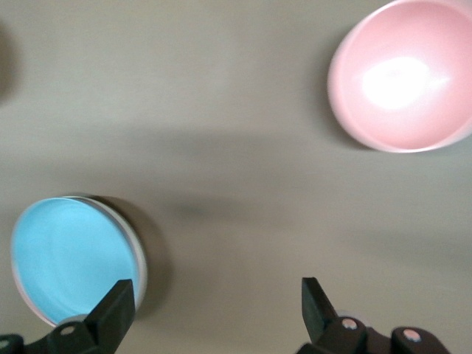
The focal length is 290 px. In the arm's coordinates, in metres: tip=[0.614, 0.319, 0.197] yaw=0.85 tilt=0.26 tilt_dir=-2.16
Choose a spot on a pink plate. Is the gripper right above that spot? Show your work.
Pink plate: at (400, 77)
Where the gripper would land: (269, 201)
Gap right in the image ~ 0.139 m
Gap up in the image ~ 0.142 m
Image right, in the arm's axes = (cos(yaw), sin(yaw)) = (cos(0.85), sin(0.85)) = (0.660, 0.751)
Image up, in the arm's axes = (-sin(yaw), cos(yaw)) = (-0.751, 0.660)
Move = gap right * image right + gap up * image up = 0.139 * (0.660, 0.751) + 0.142 * (-0.751, 0.660) = (-0.015, 0.198) m
Goal = tip + move = (0.614, 0.319) + (-0.015, 0.198) = (0.599, 0.517) m
Distance to move = sqrt((-0.015)**2 + 0.198**2) = 0.199 m
Lined up (within 0.02 m)? 0.199 >= 0.02, so no
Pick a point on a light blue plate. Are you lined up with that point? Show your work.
Light blue plate: at (72, 250)
Where the gripper would land: (269, 201)
Gap right in the image ~ -0.271 m
Gap up in the image ~ -0.075 m
Image right, in the arm's axes = (cos(yaw), sin(yaw)) = (cos(0.85), sin(0.85)) = (0.660, 0.751)
Image up, in the arm's axes = (-sin(yaw), cos(yaw)) = (-0.751, 0.660)
Move = gap right * image right + gap up * image up = -0.271 * (0.660, 0.751) + (-0.075) * (-0.751, 0.660) = (-0.123, -0.253) m
Goal = tip + move = (0.614, 0.319) + (-0.123, -0.253) = (0.491, 0.066) m
Distance to move = sqrt((-0.123)**2 + (-0.253)**2) = 0.281 m
Lined up (within 0.02 m)? 0.281 >= 0.02, so no
